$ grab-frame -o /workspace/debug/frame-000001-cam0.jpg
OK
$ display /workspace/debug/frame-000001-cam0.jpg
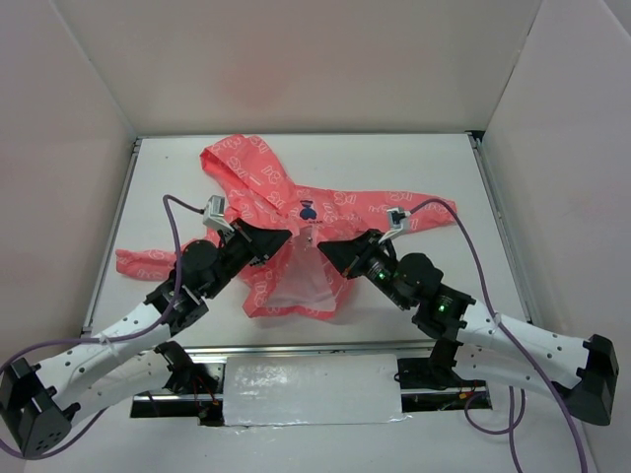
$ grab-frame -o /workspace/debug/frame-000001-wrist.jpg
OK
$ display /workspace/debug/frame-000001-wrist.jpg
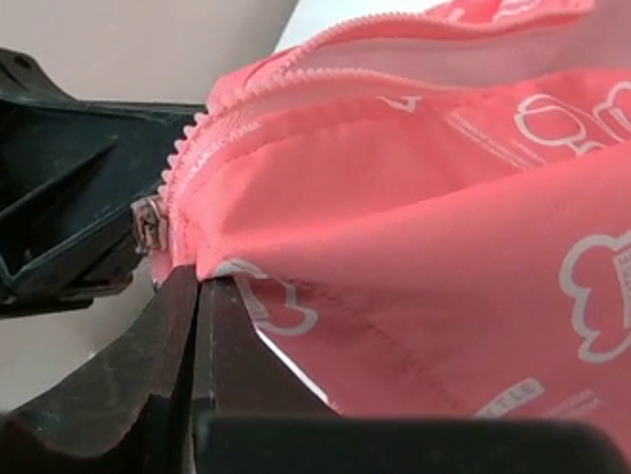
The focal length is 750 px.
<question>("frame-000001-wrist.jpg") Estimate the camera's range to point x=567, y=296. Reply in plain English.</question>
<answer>The camera's distance to point x=567, y=296 comes out to 16.9 cm.</answer>
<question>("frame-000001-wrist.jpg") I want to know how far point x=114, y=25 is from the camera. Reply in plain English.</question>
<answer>The depth of point x=114, y=25 is 73.6 cm.</answer>
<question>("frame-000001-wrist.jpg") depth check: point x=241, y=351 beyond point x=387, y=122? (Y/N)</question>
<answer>N</answer>
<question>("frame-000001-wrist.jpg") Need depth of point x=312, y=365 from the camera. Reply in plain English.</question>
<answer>The distance from the camera to point x=312, y=365 is 15.5 cm.</answer>
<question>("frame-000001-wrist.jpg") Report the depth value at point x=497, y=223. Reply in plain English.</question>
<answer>The camera depth at point x=497, y=223 is 16.4 cm.</answer>
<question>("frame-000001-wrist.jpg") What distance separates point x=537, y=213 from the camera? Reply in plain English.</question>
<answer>The camera sees point x=537, y=213 at a depth of 16.8 cm.</answer>
